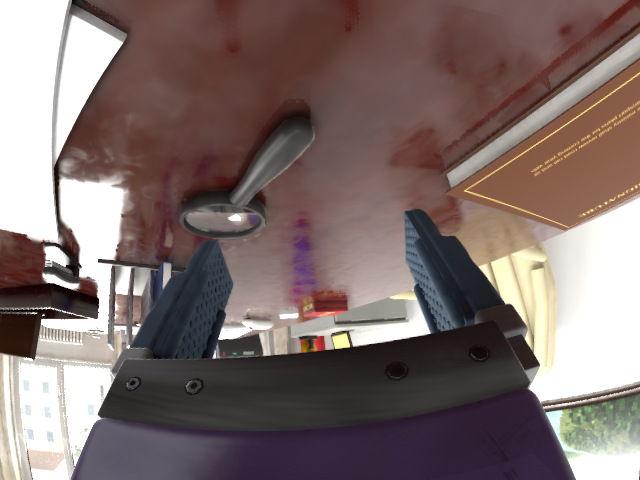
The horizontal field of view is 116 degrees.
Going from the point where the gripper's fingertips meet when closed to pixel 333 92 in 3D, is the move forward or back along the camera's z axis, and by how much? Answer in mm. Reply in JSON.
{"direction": "forward", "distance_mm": 19}

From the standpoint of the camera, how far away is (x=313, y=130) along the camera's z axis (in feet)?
0.617

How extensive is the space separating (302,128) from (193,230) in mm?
177

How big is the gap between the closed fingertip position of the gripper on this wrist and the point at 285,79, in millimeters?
96

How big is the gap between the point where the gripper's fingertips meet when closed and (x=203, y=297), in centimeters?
5.7

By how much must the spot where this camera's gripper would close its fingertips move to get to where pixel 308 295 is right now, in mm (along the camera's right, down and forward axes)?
(-23, 123, 569)

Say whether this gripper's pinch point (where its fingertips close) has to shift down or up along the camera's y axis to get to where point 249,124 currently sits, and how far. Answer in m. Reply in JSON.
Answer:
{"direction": "up", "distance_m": 0.079}

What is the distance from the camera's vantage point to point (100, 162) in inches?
7.65

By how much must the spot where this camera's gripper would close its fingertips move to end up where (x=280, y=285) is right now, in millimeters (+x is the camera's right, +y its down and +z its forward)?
(-73, 83, 449)

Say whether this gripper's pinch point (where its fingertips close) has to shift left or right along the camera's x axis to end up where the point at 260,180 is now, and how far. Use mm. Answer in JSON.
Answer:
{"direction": "left", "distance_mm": 40}

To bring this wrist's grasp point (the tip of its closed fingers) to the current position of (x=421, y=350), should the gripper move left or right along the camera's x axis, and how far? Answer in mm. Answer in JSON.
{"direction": "right", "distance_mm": 24}

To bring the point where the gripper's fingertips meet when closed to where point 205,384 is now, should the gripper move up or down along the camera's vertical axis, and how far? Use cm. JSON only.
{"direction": "down", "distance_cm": 2.7}

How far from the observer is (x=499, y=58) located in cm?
14.6

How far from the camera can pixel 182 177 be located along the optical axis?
234mm

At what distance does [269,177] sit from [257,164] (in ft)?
0.051

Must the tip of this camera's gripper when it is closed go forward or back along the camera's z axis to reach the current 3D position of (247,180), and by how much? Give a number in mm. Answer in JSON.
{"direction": "forward", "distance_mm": 75}

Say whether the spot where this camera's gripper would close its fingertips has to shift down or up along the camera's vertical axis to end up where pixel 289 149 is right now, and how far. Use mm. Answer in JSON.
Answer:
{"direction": "up", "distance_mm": 62}

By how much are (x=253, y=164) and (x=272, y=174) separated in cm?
1.5

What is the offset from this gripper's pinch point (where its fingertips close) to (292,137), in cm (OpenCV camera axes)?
(-1.3, -6.7, 3.0)

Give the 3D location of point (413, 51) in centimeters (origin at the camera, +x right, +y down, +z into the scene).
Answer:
(5.1, -10.2, 14.6)
